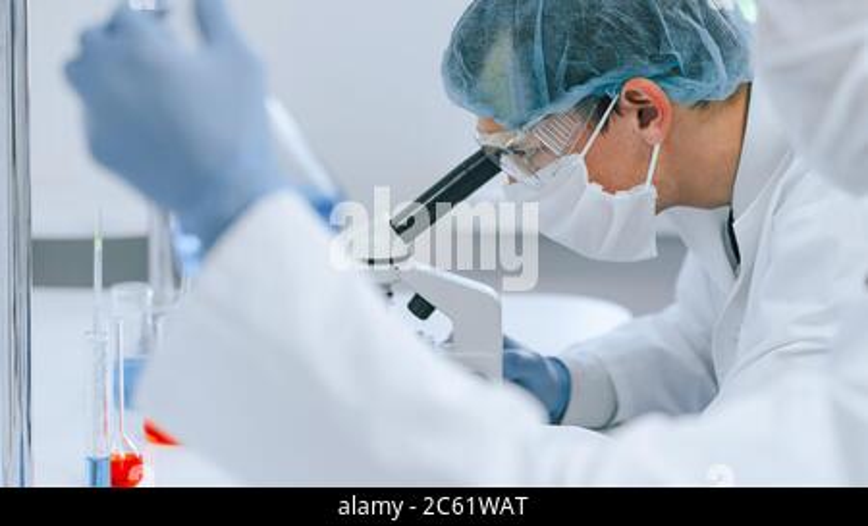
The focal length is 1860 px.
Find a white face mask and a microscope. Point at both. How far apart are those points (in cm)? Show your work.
White face mask: at (595, 209), depth ~ 169.0 cm
Microscope: at (440, 284), depth ~ 157.3 cm
Offset across the image ~ 15.6 cm
Depth offset = 169.0 - 157.3 = 11.7 cm
Straight-line distance = sqrt(offset across the image**2 + depth offset**2) = sqrt(15.6**2 + 11.7**2) = 19.5 cm
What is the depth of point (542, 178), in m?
1.66
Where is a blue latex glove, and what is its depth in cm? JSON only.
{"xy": [539, 378], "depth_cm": 178.6}
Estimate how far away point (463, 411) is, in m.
1.13
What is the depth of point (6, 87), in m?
1.30
